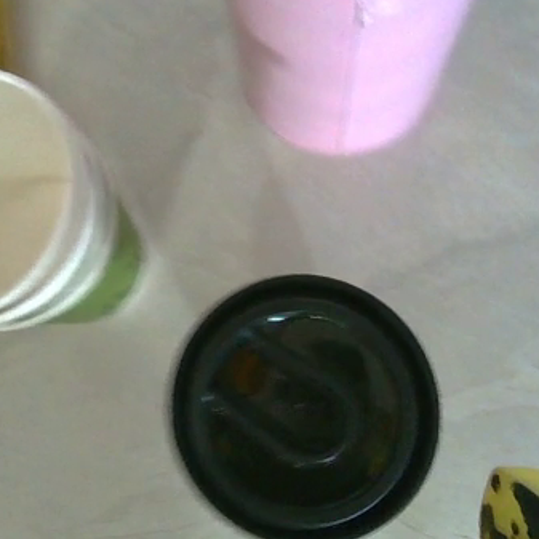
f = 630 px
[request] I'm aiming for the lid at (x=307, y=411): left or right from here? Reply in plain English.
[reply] For alignment with the lid at (x=307, y=411), the direction of travel is right.
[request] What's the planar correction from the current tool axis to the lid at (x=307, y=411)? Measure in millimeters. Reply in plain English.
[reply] The sideways and vertical offset from the gripper's axis to the lid at (x=307, y=411) is 36mm right and 56mm down.
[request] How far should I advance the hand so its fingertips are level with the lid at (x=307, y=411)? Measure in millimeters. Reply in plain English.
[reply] Along the tool axis, the lid at (x=307, y=411) sits beyond the tool tip by 90mm.
